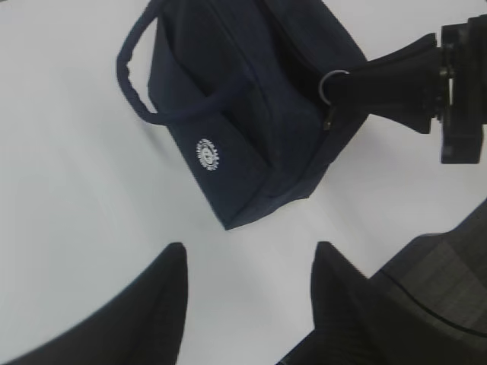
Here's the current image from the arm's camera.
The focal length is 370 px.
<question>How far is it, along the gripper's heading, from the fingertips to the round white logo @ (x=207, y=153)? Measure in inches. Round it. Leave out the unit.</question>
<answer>10</answer>
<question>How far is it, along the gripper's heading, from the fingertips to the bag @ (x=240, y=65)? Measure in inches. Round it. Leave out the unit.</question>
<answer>8</answer>
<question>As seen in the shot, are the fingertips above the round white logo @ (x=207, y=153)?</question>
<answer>no</answer>
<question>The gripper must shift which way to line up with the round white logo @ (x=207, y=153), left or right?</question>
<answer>left</answer>
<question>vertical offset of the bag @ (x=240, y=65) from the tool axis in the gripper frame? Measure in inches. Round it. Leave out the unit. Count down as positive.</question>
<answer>-2</answer>
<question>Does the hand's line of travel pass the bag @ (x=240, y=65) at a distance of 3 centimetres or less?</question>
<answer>no</answer>
